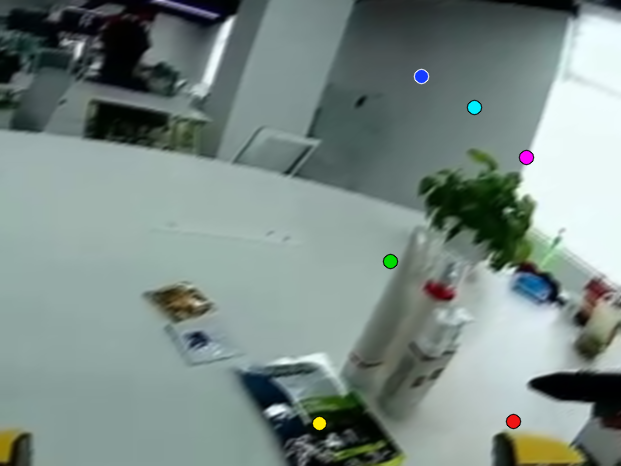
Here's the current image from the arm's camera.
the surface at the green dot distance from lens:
0.87 meters
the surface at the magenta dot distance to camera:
2.34 meters
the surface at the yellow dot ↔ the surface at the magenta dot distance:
2.63 meters
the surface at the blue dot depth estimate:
3.08 meters
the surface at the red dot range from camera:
0.43 meters
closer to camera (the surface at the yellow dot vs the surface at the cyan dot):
the surface at the yellow dot
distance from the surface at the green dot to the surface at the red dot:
0.49 meters
